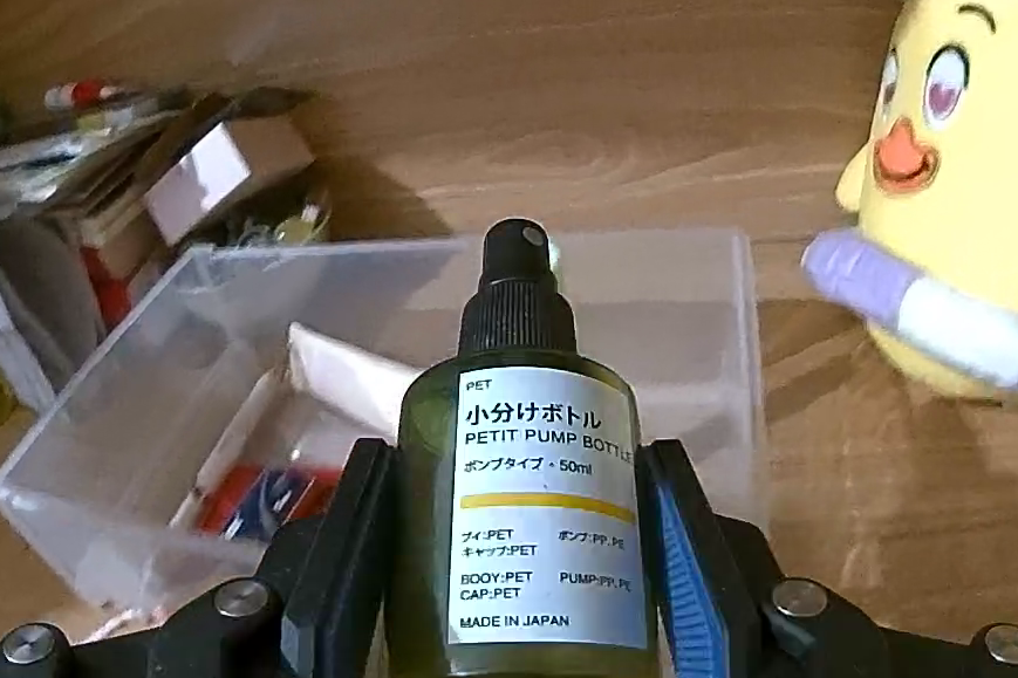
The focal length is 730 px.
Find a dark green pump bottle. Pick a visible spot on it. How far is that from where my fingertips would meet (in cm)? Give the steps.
Where the fingertips would meet: pixel (517, 483), depth ≈ 12.9 cm
Dark green pump bottle: pixel (521, 608), depth ≈ 8.1 cm
Ahead = object depth - fingertip depth = 8.1 - 12.9 = -4.8 cm
Right of the fingertips ≈ 0.0 cm
Down from the fingertips ≈ 0.3 cm
Total distance = sqrt(ahead^2 + right^2 + down^2) = sqrt((-4.8)^2 + 0.0^2 + 0.3^2) = 4.8 cm
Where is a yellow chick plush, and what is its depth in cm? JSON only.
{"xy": [1009, 190], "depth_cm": 19.2}
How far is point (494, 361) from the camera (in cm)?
10.4
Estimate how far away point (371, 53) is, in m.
0.375
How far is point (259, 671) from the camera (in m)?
0.067
